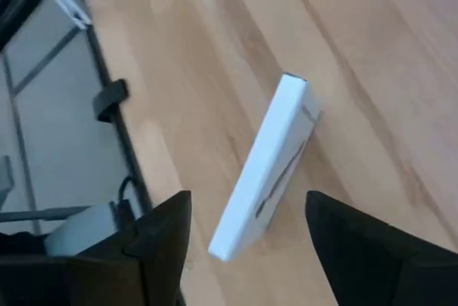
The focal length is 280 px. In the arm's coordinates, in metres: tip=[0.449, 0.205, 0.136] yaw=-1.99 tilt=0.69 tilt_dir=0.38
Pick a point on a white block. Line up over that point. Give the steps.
White block: pixel (291, 118)
Where the gripper would land: (318, 191)
Offset right in the picture ≈ 0.004 m
Offset up in the picture ≈ 0.043 m
Picture right, in the arm's axes = (cos(yaw), sin(yaw)) = (cos(-1.99), sin(-1.99)) = (-0.407, -0.913)
Picture up, in the arm's axes = (-sin(yaw), cos(yaw)) = (0.913, -0.407)
Move = offset right × picture right + offset up × picture up = 0.004 × (-0.407, -0.913) + 0.043 × (0.913, -0.407) = (0.038, -0.021) m
Goal = tip + move = (0.449, 0.205) + (0.038, -0.021) = (0.487, 0.184) m
Length of the move = √(0.038² + (-0.021)²) = 0.043 m
Already lined up (within 0.02 m)? 0.043 ≥ 0.02, so no
